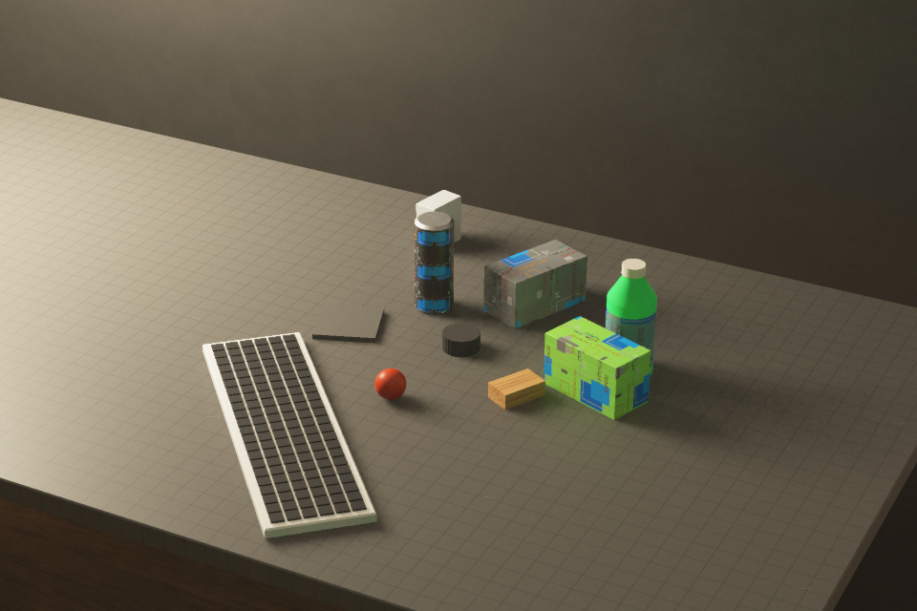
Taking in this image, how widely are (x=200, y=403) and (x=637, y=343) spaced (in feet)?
1.829

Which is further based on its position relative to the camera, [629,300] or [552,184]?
[552,184]

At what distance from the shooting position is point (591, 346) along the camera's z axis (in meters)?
2.542

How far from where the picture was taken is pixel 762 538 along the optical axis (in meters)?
2.312

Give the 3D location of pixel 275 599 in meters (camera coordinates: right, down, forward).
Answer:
(-0.335, 0.538, 3.735)

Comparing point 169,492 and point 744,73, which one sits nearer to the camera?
point 169,492

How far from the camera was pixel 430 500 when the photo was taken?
2.374 meters

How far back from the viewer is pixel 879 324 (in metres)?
2.751

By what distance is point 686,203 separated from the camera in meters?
3.122

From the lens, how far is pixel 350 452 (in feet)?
7.995

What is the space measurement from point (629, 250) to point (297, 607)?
1137 mm

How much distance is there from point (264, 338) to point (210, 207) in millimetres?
438

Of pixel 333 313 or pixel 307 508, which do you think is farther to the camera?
pixel 333 313

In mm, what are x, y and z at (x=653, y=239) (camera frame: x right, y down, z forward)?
(305, -103, 3177)

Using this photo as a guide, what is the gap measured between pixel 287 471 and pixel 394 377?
0.221m

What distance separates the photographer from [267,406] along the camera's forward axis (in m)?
2.523

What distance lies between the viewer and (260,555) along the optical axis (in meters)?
2.277
